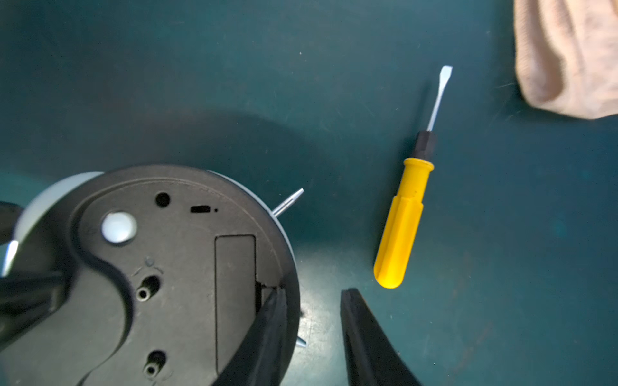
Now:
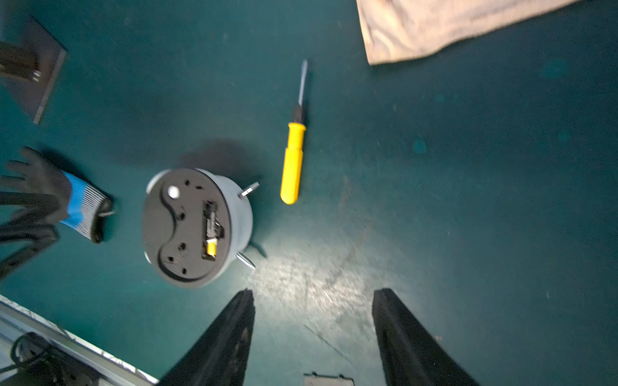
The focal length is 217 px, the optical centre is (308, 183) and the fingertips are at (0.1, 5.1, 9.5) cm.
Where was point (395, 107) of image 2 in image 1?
[536, 172]
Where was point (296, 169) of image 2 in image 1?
[410, 233]
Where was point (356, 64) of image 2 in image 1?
[501, 96]
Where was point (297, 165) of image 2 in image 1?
[413, 227]
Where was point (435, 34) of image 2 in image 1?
[603, 98]
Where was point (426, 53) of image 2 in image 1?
[592, 117]
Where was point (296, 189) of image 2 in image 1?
[404, 267]
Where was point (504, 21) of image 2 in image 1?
out of view
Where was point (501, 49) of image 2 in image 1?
out of view
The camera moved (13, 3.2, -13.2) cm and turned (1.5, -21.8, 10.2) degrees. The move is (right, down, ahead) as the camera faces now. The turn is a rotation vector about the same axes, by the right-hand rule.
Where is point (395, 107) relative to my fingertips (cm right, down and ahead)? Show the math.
Same point in image 1: (536, 172)
Lens distortion: small
Without the rotation = (536, 172) rotated by (-1.5, 21.8, -10.2) degrees = (834, 86)
Disparity in x = 834 − 395 = 439 px
Pixels from centre = 834 − 308 = 526 px
Depth = (focal length × move right − pixels from centre × move ahead) ÷ disparity = (217 × 13 − 526 × (-13.2)) ÷ 439 = (2821 − (-6943.2)) ÷ 439 = 9764.2 ÷ 439 = 22.2 cm
Right of the camera ≈ 8.8 cm
Down from the camera ≈ -7.2 cm
From the fingertips = (right, down, depth) − fingertips = (8.8, -7.2, 22.2) − (0.1, 5.1, 9.5) = (8.7, -12.3, 12.7) cm
Would the fingertips close on that exact spot? no
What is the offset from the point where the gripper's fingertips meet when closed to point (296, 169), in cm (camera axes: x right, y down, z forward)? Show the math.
Same point in image 1: (410, 233)
Lens distortion: small
Without the rotation = (410, 233) rotated by (-1.5, 21.8, -10.2) degrees = (553, 223)
Disparity in x = 553 − 296 = 257 px
Pixels from centre = 553 − 308 = 245 px
Depth = (focal length × move right − pixels from centre × move ahead) ÷ disparity = (217 × 13 − 245 × (-13.2)) ÷ 257 = (2821 − (-3234)) ÷ 257 = 6055 ÷ 257 = 23.6 cm
Right of the camera ≈ -1.4 cm
Down from the camera ≈ -1.4 cm
From the fingertips = (right, down, depth) − fingertips = (-1.4, -1.4, 23.6) − (0.1, 5.1, 9.5) = (-1.5, -6.5, 14.1) cm
Would the fingertips close on that exact spot? no
